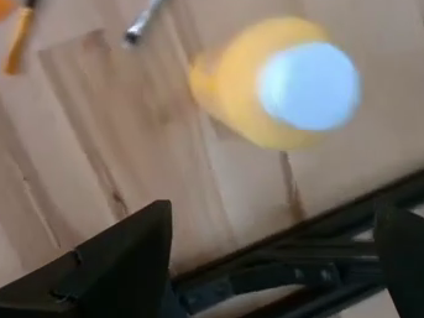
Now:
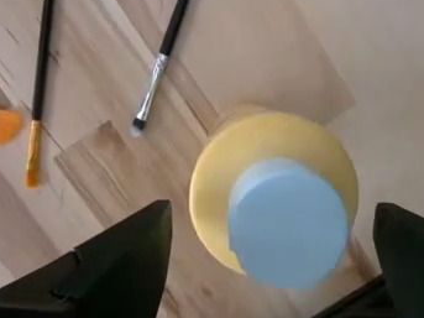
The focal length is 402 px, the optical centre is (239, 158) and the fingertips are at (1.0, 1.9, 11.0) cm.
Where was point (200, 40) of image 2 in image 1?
out of view
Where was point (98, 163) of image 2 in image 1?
[80, 67]
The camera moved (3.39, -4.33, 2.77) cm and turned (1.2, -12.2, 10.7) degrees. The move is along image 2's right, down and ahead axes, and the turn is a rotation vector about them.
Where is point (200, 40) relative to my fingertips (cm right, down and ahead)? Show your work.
Same point in image 1: out of view, so can't triangulate
Depth ≈ 24.6 cm
Right of the camera = (x − centre x) × depth / focal length = (200 − 239) × 24.6 / 402 = -2.4 cm
Down from the camera = (y − centre y) × depth / focal length = (40 − 158) × 24.6 / 402 = -7.2 cm
Offset = (right, down, depth) − fingertips = (-2.4, -7.2, 24.6) − (1.0, 1.9, 11.0) = (-3.4, -9.1, 13.6) cm
Between the fingers? no
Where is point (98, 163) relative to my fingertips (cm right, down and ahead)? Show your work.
Same point in image 1: (80, 67)
Lens distortion: small
Corrected for the turn = (80, 67) rotated by (-1.2, 12.2, -10.7) degrees = (160, 102)
Shift in x = 160 − 98 = 62 px
Pixels from centre = 160 − 239 = -79 px
Depth = (focal length × move right − pixels from centre × move ahead) / shift = (402 × 3.39 − (-79) × 2.77) / 62 = (1362.78 − (-218.83)) / 62 = 1581.61 / 62 = 25.5 cm
Right of the camera = (x − centre x) × depth / focal length = (98 − 239) × 25.5 / 402 = -8.9 cm
Down from the camera = (y − centre y) × depth / focal length = (163 − 158) × 25.5 / 402 = 0.3 cm
Offset = (right, down, depth) − fingertips = (-8.9, 0.3, 25.5) − (1.0, 1.9, 11.0) = (-9.9, -1.6, 14.5) cm
Between the fingers? no
